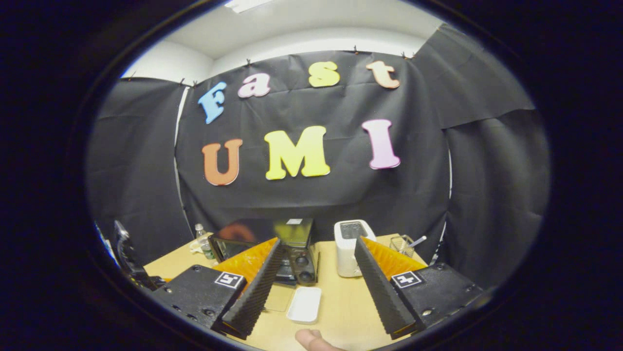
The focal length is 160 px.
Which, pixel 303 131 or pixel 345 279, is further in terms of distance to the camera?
pixel 303 131

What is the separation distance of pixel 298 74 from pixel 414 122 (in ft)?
2.625

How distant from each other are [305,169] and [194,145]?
75.0 cm

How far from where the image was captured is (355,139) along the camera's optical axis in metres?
0.776

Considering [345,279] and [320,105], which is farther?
[320,105]

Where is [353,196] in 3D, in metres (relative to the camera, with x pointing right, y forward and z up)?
(0.207, 0.784, -0.101)

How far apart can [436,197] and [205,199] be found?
55.74 inches

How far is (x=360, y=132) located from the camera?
30.33 inches

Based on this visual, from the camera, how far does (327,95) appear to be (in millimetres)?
788

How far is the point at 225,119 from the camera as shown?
2.655 feet

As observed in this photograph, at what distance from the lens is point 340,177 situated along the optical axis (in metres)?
0.792

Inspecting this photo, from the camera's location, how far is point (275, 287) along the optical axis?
37.2cm

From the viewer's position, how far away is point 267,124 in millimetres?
830

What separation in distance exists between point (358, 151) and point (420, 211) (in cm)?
53.8

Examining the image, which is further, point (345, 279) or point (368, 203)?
point (368, 203)

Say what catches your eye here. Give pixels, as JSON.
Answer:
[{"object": "white tray", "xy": [304, 304]}]

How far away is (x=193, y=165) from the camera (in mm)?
778

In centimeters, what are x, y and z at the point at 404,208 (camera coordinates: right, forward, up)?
(50.7, 74.3, -18.8)
